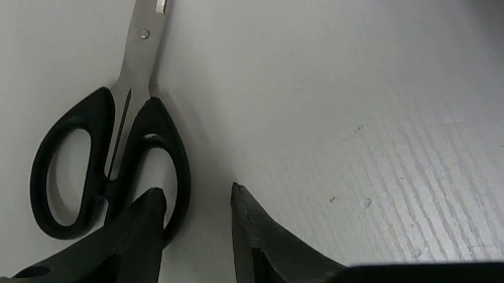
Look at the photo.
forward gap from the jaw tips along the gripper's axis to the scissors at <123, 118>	3 centimetres
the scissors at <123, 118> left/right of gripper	Left
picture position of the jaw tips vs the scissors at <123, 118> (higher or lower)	Lower
